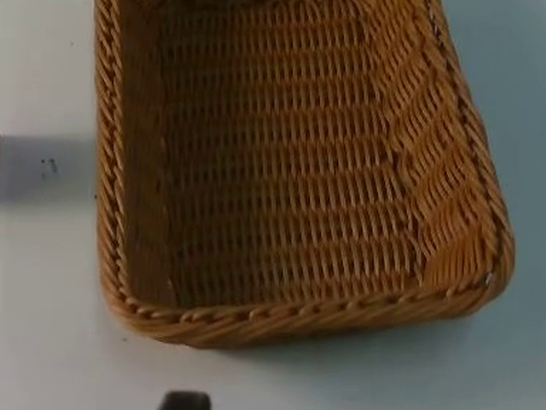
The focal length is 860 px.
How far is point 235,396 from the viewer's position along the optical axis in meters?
0.44

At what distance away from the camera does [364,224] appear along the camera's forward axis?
49.7 cm

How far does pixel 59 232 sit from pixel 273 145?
0.453 ft

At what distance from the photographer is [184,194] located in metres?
0.51

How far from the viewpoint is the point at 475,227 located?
0.44 m

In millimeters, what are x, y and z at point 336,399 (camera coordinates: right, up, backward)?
(32, -100, -444)

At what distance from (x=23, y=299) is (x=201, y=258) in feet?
0.33

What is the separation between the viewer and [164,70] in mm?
559

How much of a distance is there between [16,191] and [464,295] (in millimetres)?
268

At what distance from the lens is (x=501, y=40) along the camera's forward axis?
58.2cm

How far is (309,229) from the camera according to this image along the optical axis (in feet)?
1.63

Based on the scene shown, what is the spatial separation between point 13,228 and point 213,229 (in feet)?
0.38

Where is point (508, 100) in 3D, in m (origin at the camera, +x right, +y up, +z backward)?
(0.148, 0.066, -0.554)

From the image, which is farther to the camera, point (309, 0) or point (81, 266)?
point (309, 0)

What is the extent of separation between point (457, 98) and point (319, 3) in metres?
0.16

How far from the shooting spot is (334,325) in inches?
15.81

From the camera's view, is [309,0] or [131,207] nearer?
[131,207]

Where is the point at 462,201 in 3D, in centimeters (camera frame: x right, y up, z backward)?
(9.8, 0.2, -45.2)

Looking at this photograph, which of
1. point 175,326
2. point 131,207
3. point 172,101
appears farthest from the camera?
point 172,101

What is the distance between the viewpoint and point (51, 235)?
49.4cm

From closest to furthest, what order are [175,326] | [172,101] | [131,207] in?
[175,326], [131,207], [172,101]

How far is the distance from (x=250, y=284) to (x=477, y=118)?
15.0 centimetres

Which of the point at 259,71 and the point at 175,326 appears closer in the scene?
the point at 175,326
